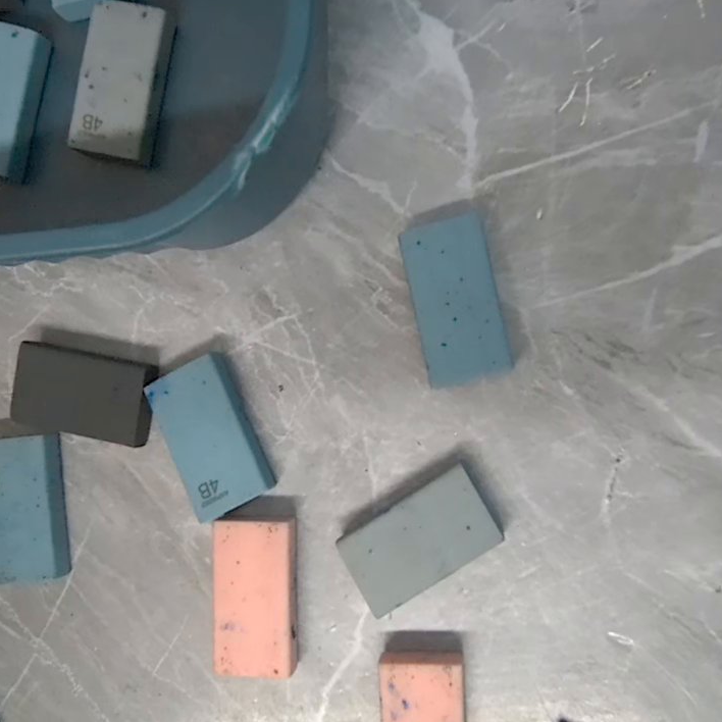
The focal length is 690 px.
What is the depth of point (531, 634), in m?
0.206
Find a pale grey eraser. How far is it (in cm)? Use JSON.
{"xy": [122, 68], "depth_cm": 21.4}
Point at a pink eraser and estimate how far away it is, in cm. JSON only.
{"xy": [252, 545], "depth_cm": 20.9}
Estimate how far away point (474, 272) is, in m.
0.200
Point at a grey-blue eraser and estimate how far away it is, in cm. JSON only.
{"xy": [435, 531], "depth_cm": 20.1}
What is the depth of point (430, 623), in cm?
21.1
